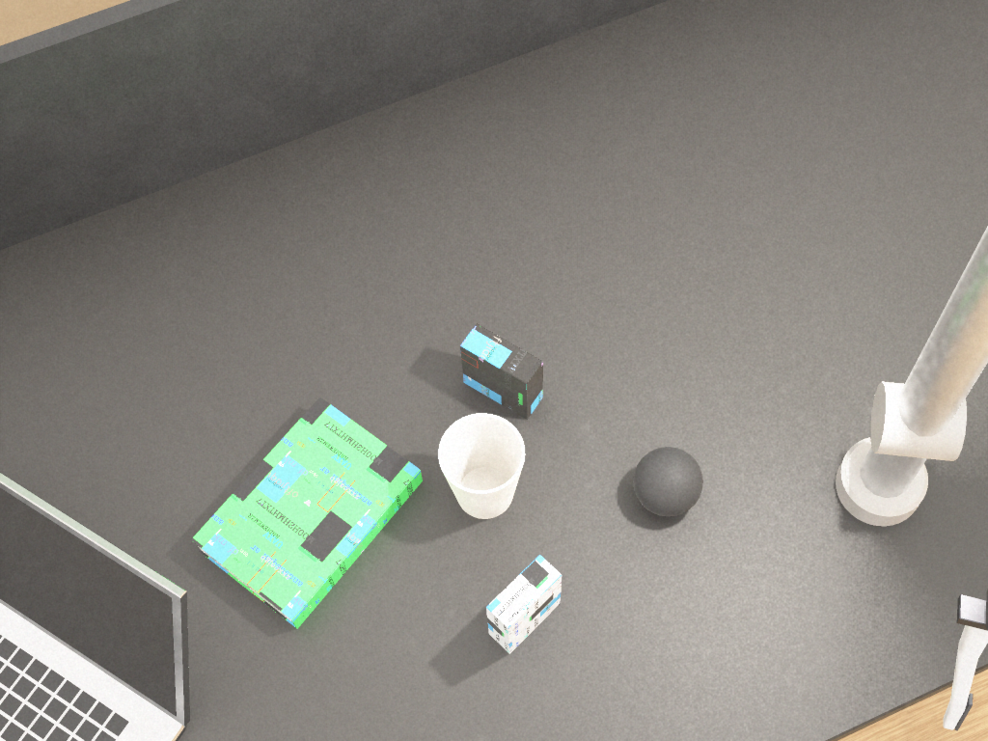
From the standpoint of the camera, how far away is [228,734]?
130.1 cm

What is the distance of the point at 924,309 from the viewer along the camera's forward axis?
1.475m

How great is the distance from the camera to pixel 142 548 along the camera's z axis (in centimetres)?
138.2

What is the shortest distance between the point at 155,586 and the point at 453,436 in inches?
12.62

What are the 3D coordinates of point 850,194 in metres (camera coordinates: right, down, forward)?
(0.386, -0.191, 1.538)

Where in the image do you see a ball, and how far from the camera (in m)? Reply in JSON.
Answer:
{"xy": [668, 481], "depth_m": 1.330}

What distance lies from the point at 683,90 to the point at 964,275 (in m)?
0.633

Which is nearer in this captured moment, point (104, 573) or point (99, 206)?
point (104, 573)

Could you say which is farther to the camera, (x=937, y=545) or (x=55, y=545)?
(x=937, y=545)

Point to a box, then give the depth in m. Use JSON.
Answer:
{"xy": [524, 604], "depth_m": 1.255}

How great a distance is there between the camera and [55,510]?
3.839 feet

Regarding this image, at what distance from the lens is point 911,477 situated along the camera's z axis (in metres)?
1.307

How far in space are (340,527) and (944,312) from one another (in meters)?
0.592

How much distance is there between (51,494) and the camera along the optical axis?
55.45 inches

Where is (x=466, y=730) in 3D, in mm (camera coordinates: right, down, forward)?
(-25, 329, 1297)

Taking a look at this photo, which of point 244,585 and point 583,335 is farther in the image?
point 583,335

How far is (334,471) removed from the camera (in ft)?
4.527

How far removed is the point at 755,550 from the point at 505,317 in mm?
351

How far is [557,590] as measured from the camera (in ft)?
4.258
